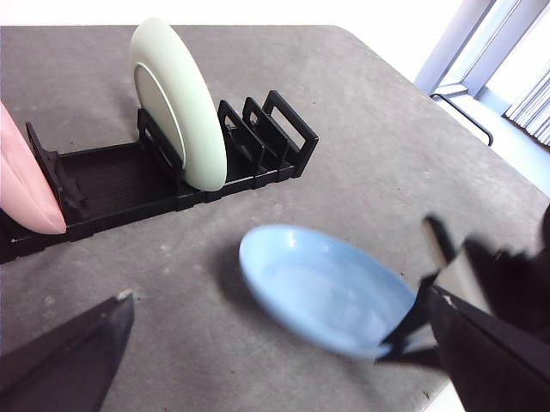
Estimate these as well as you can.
Not the pixel distance, the real one: how far is the spot at pixel (527,182) from the round pale-green plate near (180,102)? Answer in a sentence.
The distance from the spot at pixel (527,182) to the round pale-green plate near (180,102) is 80.6 centimetres.
What distance is the spot at pixel (164,257) from the camera at? Answer in a sentence.
The range from the camera to the spot at pixel (164,257) is 44.1 centimetres.
If I'm looking through this camera, how far away is the spot at pixel (527,182)? Answer in a sentence.
The spot at pixel (527,182) has a depth from the camera of 86.3 centimetres.
Which would the camera see as farther away: the long black plastic dish rack near (164,184) or the round pale-green plate near (180,102)? Answer in a sentence.
In this photo, of the long black plastic dish rack near (164,184) and the round pale-green plate near (180,102), the more distant one is the long black plastic dish rack.
